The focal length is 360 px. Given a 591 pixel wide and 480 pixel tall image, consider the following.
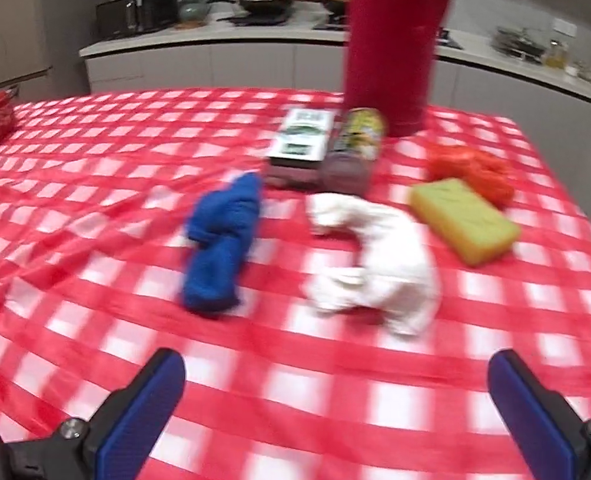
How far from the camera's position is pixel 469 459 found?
0.532 feet

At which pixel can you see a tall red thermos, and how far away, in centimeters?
[399,7], 35.4 centimeters

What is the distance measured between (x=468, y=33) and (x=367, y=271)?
2139mm

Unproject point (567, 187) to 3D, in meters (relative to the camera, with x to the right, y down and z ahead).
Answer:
(1.548, -0.315, 1.621)

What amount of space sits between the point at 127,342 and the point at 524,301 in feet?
1.010

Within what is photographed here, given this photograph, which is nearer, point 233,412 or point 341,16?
point 233,412

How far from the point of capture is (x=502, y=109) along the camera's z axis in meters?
1.471

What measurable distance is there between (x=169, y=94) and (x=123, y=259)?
455mm

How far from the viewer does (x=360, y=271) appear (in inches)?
10.05

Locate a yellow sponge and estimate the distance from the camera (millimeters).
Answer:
(464,219), 297 millimeters

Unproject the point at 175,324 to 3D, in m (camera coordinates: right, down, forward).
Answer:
(-0.087, 0.059, 0.242)

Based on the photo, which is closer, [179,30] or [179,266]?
[179,266]

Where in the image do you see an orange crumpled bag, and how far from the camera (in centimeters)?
(473,169), 33.3 centimeters

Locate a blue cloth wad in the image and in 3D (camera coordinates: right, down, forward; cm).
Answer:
(223, 248), at (-5.2, 0.6, 25.5)

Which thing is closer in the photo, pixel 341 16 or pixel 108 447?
pixel 108 447

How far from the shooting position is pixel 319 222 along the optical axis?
307mm

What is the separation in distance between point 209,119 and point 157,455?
46.3 centimetres

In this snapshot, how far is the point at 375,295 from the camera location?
227 mm

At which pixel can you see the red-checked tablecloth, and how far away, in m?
(285,407), 0.196 m

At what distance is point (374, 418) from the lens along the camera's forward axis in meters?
0.189

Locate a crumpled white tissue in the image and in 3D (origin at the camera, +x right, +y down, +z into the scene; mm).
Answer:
(379, 266), at (56, 18, 238)

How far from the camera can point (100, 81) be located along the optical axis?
178.2 centimetres

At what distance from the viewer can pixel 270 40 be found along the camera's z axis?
1.533 meters
